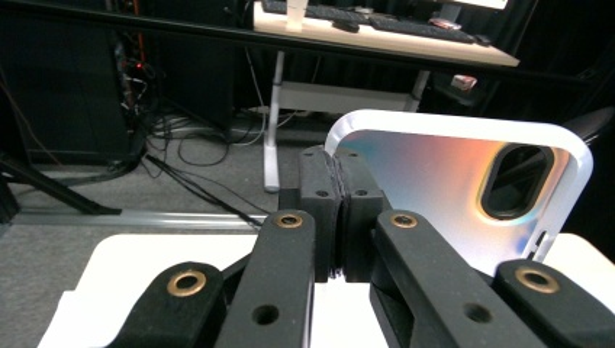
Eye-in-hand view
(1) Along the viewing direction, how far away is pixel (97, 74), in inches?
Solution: About 45.6 inches.
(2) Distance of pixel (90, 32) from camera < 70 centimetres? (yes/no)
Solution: No.
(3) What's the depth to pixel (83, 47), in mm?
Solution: Maybe 1094 millimetres.
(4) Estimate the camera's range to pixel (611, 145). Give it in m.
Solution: Estimated at 0.890 metres.
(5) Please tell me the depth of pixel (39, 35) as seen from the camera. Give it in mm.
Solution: Estimated at 1040 millimetres.
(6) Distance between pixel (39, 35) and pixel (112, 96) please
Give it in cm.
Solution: The distance is about 27.2 centimetres.
